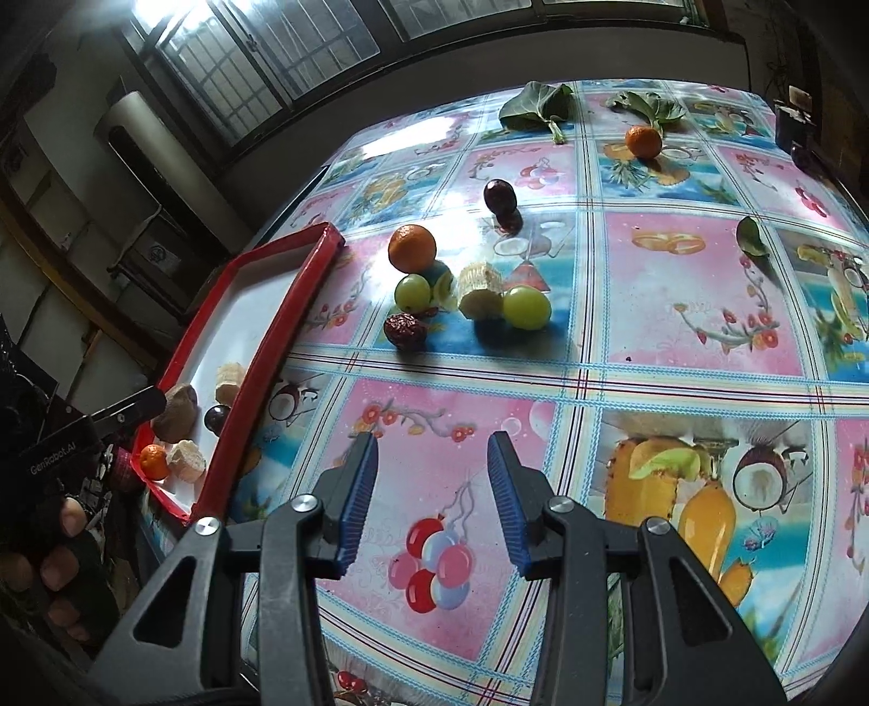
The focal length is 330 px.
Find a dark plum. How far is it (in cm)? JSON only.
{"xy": [500, 197], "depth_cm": 22.4}
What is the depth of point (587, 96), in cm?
31.7
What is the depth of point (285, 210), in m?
0.484
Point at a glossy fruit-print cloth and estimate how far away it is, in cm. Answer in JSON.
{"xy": [679, 304], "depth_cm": 14.4}
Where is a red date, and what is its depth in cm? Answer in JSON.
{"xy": [405, 330], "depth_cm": 19.1}
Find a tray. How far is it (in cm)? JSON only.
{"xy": [261, 348], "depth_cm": 22.3}
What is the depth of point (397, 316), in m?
0.202
